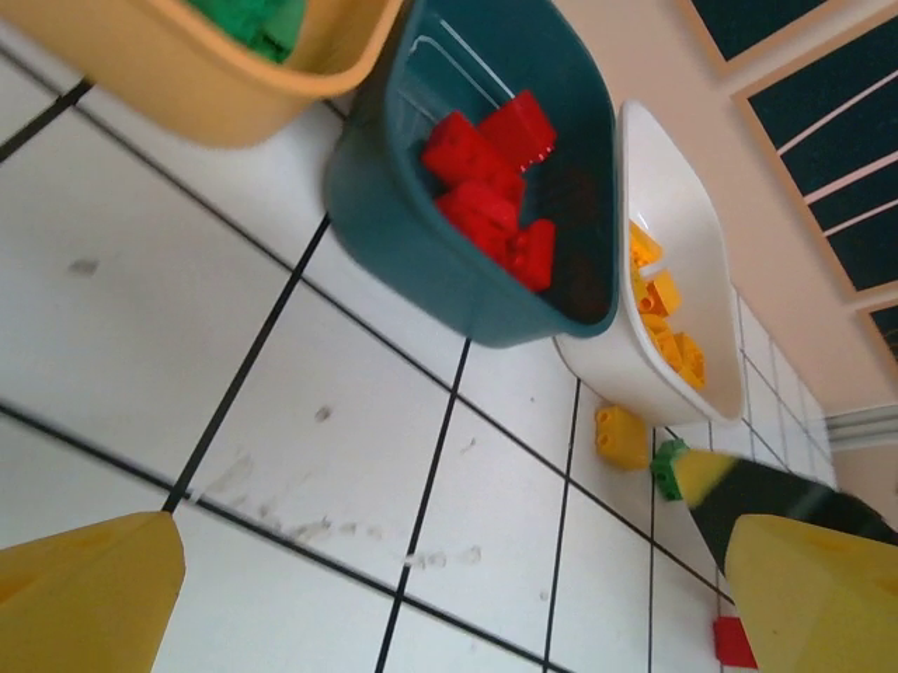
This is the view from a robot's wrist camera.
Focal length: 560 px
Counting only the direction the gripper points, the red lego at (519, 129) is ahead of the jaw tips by 0.31 m.
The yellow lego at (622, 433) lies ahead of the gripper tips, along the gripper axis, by 0.23 m.
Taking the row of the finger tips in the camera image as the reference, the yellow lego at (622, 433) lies above it.
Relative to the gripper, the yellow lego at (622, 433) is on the right.
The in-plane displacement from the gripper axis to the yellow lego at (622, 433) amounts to 0.11 m to the right and 0.15 m down.
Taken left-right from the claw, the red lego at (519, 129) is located 0.04 m to the right.
